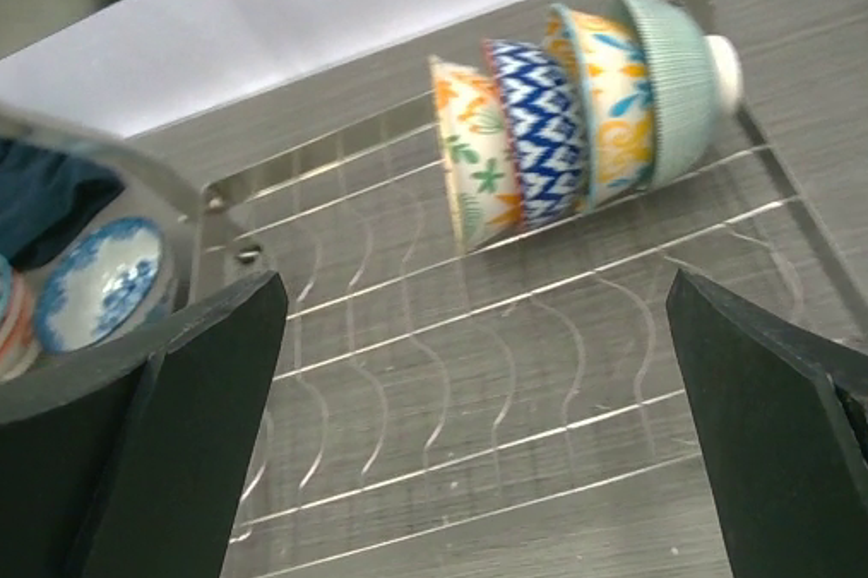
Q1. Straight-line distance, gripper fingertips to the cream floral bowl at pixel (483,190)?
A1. Roughly 204 mm.

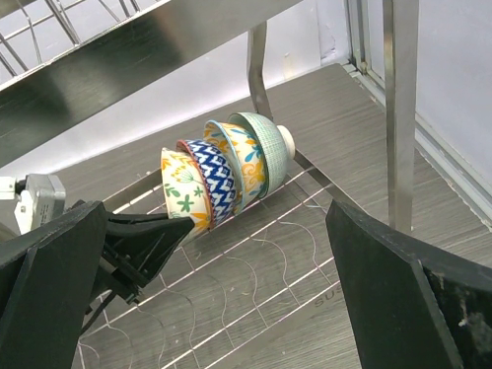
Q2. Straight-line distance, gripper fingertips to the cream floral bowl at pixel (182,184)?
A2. Roughly 273 mm.

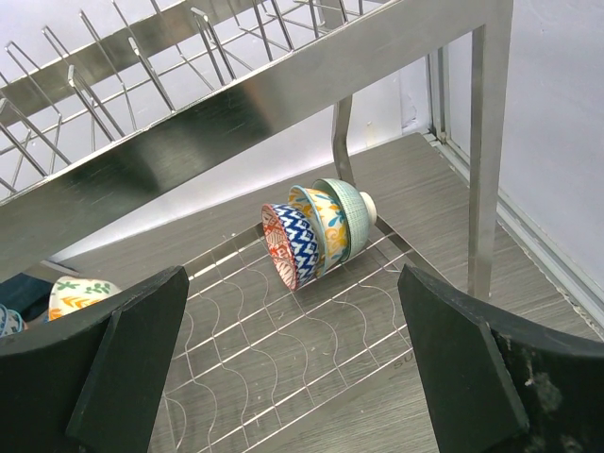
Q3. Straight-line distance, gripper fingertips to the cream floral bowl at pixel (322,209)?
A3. Roughly 289 mm.

